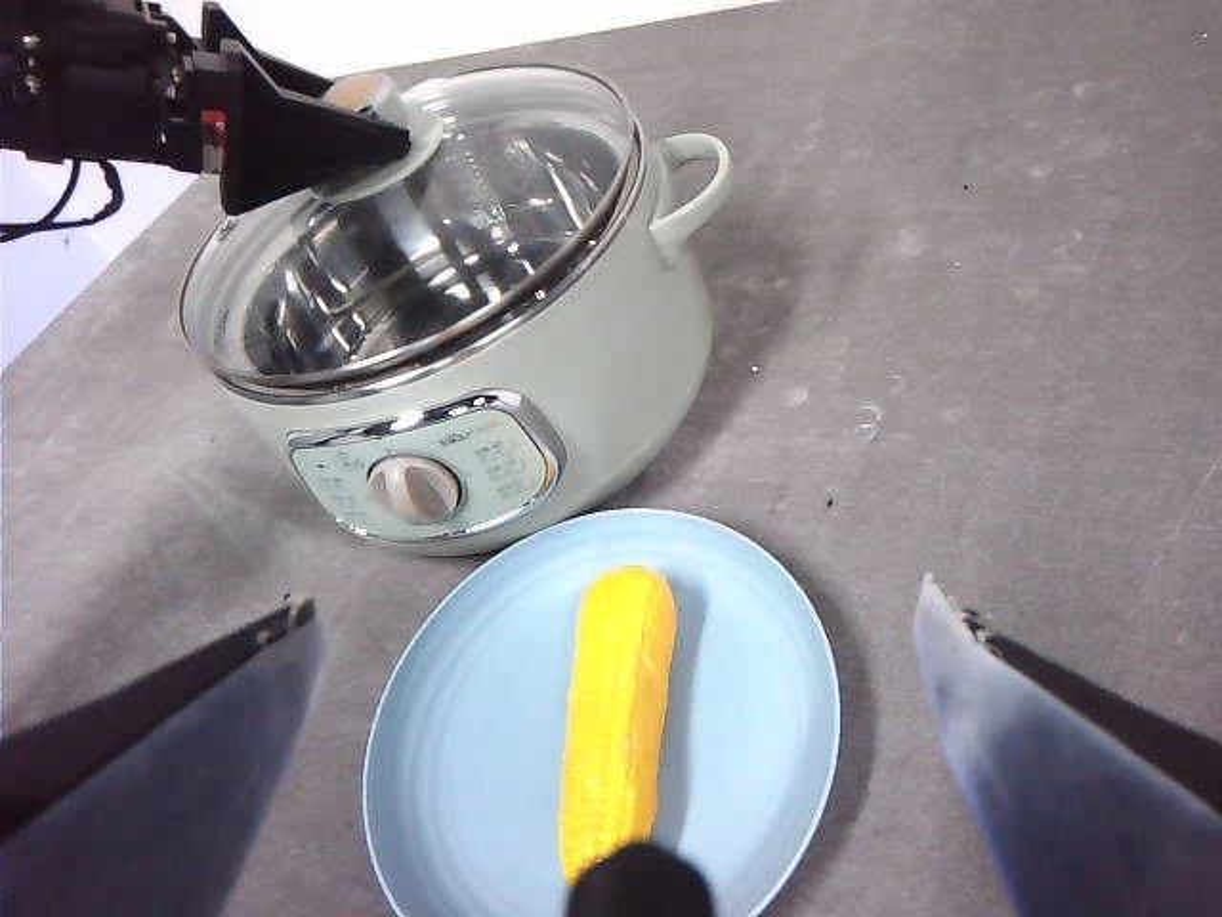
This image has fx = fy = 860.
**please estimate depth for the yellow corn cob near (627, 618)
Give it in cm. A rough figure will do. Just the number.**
35

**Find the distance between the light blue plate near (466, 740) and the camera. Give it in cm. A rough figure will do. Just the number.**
38

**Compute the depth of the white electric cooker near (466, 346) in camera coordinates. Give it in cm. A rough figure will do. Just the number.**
35

